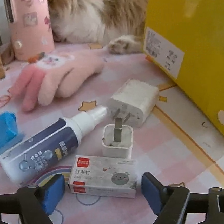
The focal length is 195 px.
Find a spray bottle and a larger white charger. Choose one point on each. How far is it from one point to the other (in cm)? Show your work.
Spray bottle: at (43, 148), depth ≈ 15.6 cm
Larger white charger: at (134, 101), depth ≈ 19.9 cm
Offset in the image plane ≈ 9.4 cm
Depth offset = 19.9 - 15.6 = 4.3 cm
Straight-line distance = √(offset in the image plane² + depth offset²) = √(9.4² + 4.3²) = 10.3 cm
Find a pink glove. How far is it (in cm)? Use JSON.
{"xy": [61, 78], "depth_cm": 22.7}
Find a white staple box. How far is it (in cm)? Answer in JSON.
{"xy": [103, 177], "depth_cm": 14.7}
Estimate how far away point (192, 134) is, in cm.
20.0
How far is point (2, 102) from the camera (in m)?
0.252
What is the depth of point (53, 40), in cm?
38.4
